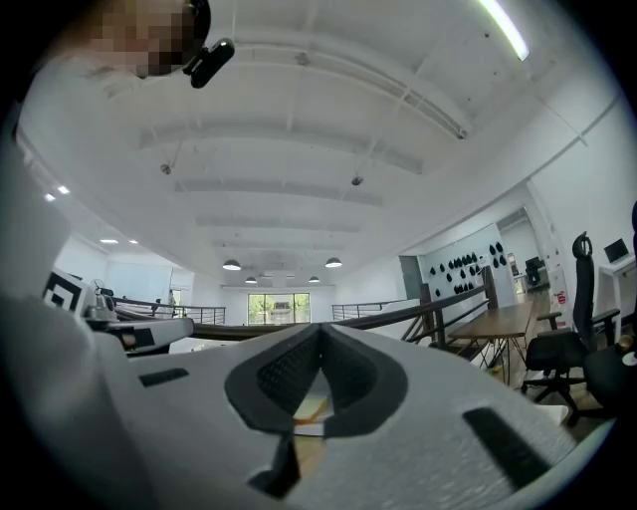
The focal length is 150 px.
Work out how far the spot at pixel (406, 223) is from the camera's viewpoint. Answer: ~336.7 cm
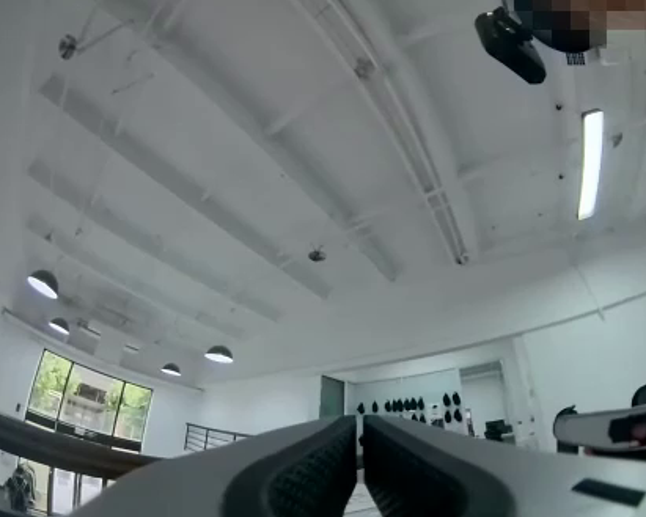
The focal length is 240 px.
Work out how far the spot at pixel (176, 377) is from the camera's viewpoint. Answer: ~575.5 cm
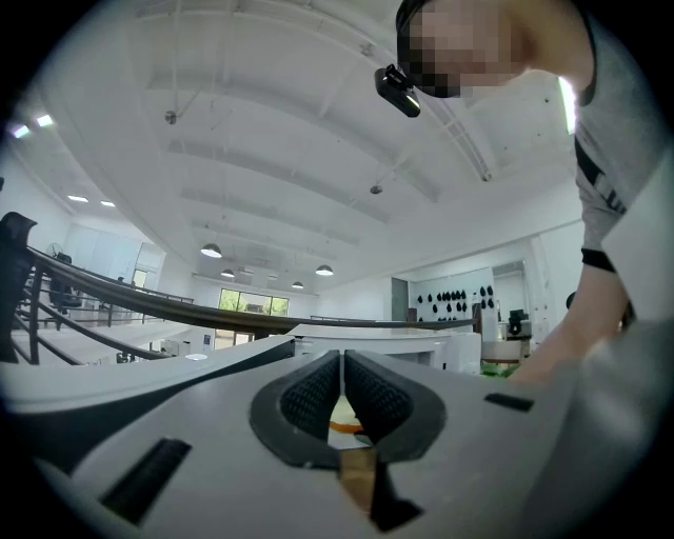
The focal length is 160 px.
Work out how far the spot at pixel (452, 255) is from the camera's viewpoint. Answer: ~272.0 cm
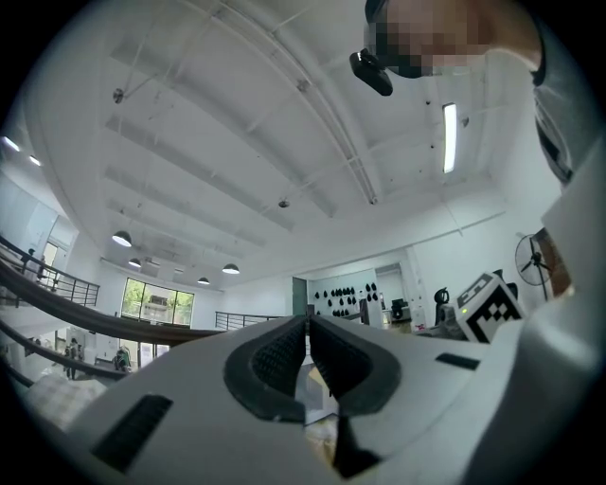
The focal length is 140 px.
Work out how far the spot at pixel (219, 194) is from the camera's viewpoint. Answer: ~308.7 cm
